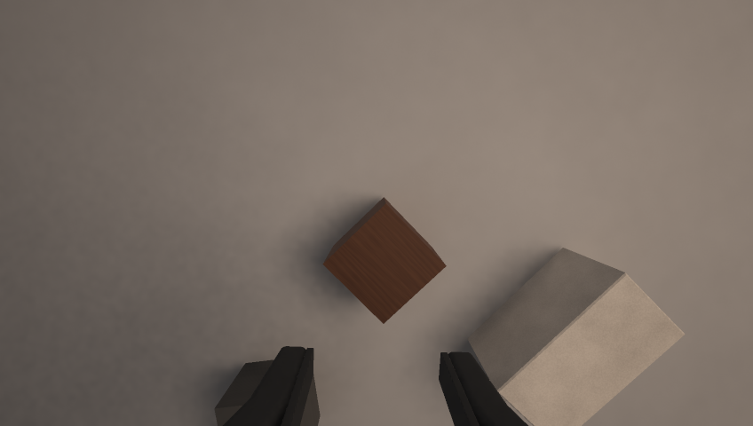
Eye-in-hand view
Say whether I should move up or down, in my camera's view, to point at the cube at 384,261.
up
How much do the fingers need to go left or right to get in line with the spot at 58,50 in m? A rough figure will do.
left: 0.19 m
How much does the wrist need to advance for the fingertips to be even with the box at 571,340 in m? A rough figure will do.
0.05 m
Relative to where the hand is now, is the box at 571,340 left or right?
right
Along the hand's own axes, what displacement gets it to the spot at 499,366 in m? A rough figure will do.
right: 0.07 m, down: 0.04 m and forward: 0.07 m
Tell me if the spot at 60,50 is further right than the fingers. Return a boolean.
false
